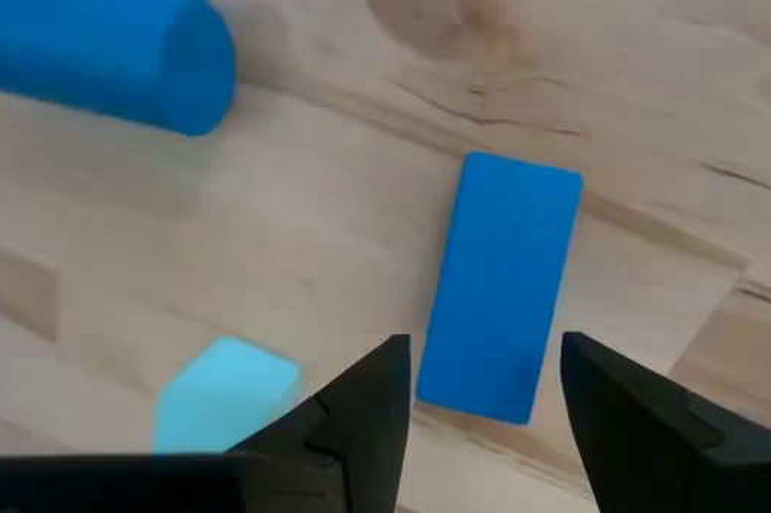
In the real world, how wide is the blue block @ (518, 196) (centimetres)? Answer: Best guess: 2.8 centimetres.
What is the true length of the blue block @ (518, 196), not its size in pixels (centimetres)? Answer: It's 6.2 centimetres long.
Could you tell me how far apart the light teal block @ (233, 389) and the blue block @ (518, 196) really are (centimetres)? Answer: Straight line: 10.3 centimetres.
